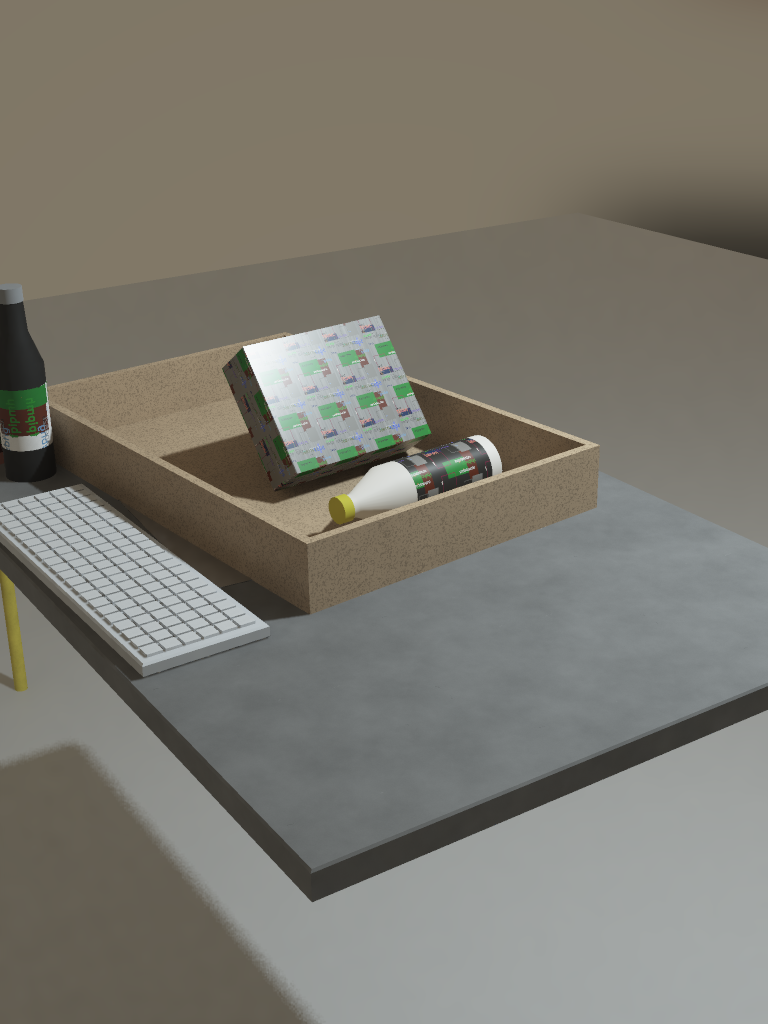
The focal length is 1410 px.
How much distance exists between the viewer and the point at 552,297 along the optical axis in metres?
6.094

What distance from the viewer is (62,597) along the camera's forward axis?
1.386 m

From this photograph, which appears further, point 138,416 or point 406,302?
point 406,302

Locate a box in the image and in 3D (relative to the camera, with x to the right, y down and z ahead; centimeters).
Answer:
[325, 401], at (-6.8, -12.9, 163.8)

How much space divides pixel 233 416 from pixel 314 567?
581 millimetres

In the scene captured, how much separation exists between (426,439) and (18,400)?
0.501m

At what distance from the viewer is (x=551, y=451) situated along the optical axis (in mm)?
1605

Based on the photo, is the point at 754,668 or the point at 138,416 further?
the point at 138,416

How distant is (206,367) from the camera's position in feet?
6.259

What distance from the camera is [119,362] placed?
5319 mm

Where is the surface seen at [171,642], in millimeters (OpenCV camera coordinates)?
(-192, 118, 1275)

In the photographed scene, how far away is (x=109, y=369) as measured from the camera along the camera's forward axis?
5240 millimetres

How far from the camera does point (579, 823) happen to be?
103.18 inches

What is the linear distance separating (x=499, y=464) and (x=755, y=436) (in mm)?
3088

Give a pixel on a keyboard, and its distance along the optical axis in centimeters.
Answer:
[124, 581], 139.2 centimeters

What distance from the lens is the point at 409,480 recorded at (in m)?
1.516

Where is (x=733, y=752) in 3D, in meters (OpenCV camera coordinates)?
(0.702, 0.483, 2.831)

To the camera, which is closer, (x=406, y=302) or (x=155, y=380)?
(x=155, y=380)

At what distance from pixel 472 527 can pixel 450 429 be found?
0.297 m
